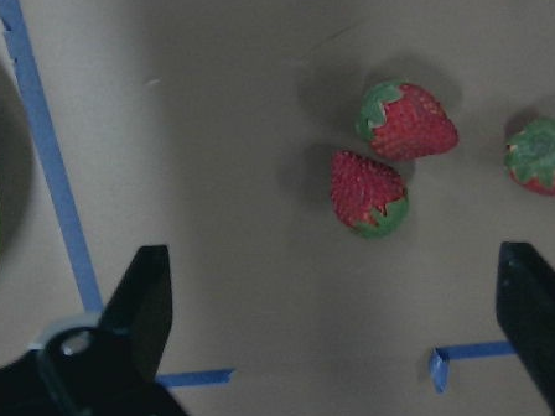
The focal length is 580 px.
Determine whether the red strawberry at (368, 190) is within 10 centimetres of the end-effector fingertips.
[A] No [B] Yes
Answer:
B
